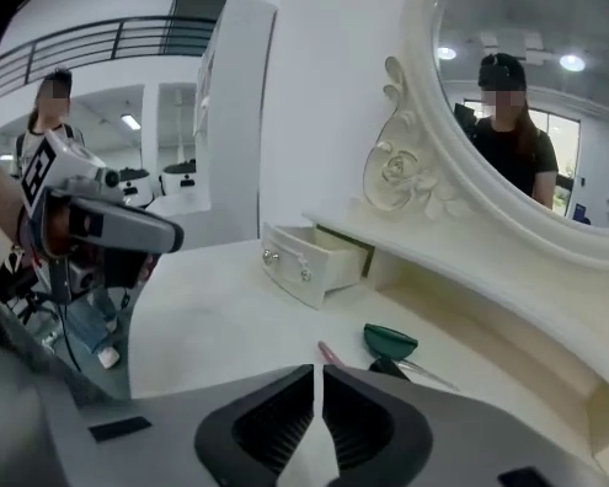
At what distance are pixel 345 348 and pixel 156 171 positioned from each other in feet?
9.717

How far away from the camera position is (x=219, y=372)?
13.2cm

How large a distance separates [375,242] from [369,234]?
16 millimetres

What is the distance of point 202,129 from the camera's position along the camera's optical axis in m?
1.114

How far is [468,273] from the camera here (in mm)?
144

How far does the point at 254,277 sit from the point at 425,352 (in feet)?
0.840

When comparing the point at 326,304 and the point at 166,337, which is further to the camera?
the point at 326,304

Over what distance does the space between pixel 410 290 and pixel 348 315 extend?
135 millimetres

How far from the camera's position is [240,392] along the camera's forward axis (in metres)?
0.065

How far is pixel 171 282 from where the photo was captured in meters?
0.258

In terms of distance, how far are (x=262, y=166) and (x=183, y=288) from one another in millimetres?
800

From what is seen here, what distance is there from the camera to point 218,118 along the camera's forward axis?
0.752m

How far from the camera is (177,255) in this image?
34.8cm

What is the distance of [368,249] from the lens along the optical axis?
270mm

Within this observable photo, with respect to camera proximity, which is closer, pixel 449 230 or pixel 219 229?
pixel 449 230

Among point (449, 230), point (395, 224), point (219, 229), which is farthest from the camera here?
point (219, 229)

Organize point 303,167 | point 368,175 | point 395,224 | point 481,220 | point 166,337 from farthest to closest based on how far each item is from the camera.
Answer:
point 303,167, point 368,175, point 395,224, point 481,220, point 166,337

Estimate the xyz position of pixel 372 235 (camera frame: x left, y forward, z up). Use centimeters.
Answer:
(-8.6, 22.8, 1.1)

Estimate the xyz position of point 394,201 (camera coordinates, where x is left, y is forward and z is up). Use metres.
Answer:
(-0.163, 0.320, 0.081)

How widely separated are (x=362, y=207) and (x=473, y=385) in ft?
1.156

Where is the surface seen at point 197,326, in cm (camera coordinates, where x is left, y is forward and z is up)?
(12.1, 18.0, -8.8)

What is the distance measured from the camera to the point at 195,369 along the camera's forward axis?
0.131 meters

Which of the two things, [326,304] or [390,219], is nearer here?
[326,304]
